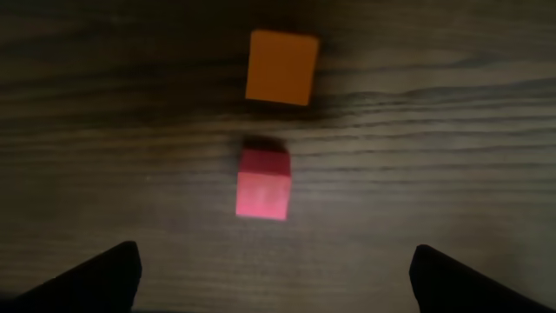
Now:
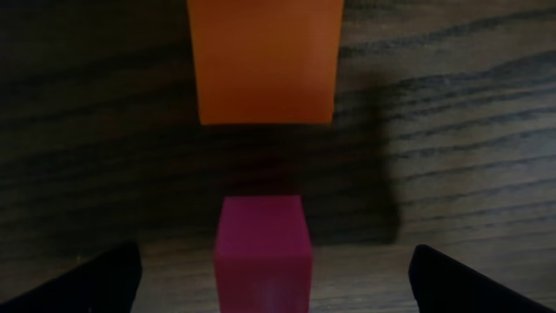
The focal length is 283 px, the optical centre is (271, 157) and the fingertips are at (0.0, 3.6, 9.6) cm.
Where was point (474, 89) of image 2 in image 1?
[396, 101]
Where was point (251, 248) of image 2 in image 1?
[257, 171]
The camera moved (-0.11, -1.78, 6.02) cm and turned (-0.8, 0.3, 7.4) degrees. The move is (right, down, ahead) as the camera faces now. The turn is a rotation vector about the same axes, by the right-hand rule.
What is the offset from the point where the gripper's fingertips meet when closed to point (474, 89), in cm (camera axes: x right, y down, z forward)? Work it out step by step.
Match in image 1: (396, 101)
Lens distortion: small
Corrected for the turn = (396, 101) rotated by (0.8, -0.3, -7.4) degrees = (386, 81)
Parallax in x = 386 - 474 = -88 px
Pixels from centre = 386 - 271 = 115 px
Depth = (focal length * move right - pixels from centre * move ahead) / parallax = (283 * (-0.11) - 115 * 6.02) / (-88) = (-31.13 - 692.3) / (-88) = -723.43 / (-88) = 8.2 cm
Right of the camera = (x - centre x) * depth / focal length = (474 - 271) * 8.2 / 283 = 5.9 cm
Down from the camera = (y - centre y) * depth / focal length = (89 - 157) * 8.2 / 283 = -2.0 cm
Offset = (right, down, depth) - fingertips = (5.9, -2.0, 8.2) - (0.0, 3.6, 9.6) = (5.9, -5.6, -1.4) cm
Between the fingers? no
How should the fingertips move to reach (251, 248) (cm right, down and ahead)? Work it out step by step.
Match in image 1: (257, 171)
Lens distortion: small
Corrected for the turn = (257, 171) rotated by (0.8, -0.3, -7.4) degrees = (257, 169)
Parallax in y = 169 - 248 = -79 px
Pixels from centre = 169 - 157 = 12 px
Depth = (focal length * move down - pixels from centre * move ahead) / parallax = (283 * (-1.78) - 12 * 6.02) / (-79) = (-503.74 - 72.24) / (-79) = -575.98 / (-79) = 7.3 cm
Right of the camera = (x - centre x) * depth / focal length = (251 - 271) * 7.3 / 283 = -0.5 cm
Down from the camera = (y - centre y) * depth / focal length = (248 - 157) * 7.3 / 283 = 2.3 cm
Offset = (right, down, depth) - fingertips = (-0.5, 2.3, 7.3) - (0.0, 3.6, 9.6) = (-0.5, -1.3, -2.3) cm
Between the fingers? no
